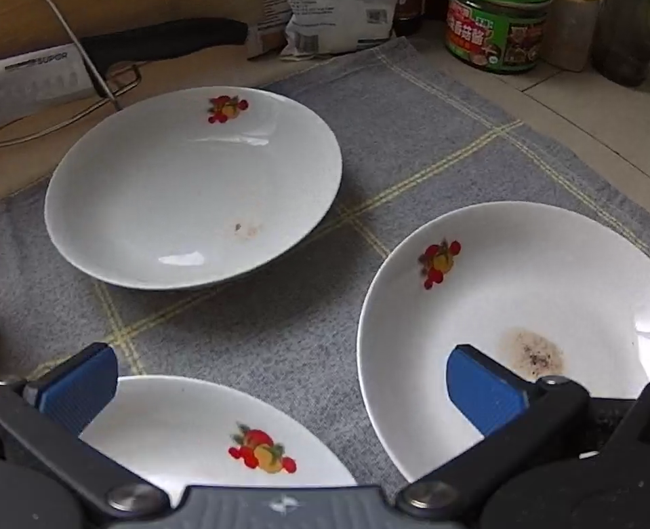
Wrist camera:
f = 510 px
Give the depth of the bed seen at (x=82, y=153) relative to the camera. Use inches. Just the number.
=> Not found.
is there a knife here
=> Yes.
